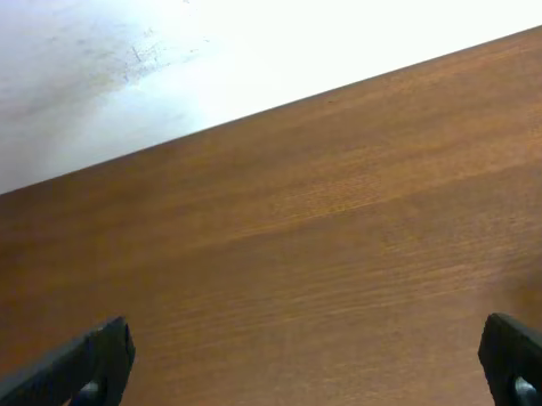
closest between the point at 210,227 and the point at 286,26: The point at 286,26
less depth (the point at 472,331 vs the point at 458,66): The point at 472,331
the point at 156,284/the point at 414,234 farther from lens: The point at 156,284
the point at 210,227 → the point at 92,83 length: 18.9 cm
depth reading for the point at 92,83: 38.6 cm
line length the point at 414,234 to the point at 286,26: 23.7 cm
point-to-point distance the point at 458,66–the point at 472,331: 28.5 cm
